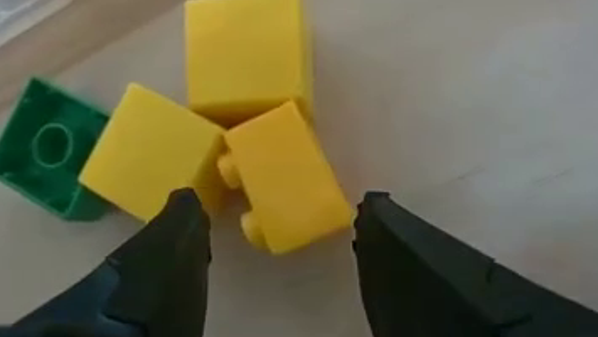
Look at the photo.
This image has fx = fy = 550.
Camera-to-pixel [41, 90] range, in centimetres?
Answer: 15.0 cm.
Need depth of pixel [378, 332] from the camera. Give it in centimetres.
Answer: 9.7 cm.
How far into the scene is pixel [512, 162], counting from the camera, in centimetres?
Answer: 15.4 cm.
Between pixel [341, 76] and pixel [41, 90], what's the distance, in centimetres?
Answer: 8.8 cm.
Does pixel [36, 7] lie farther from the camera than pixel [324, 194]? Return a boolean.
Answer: True
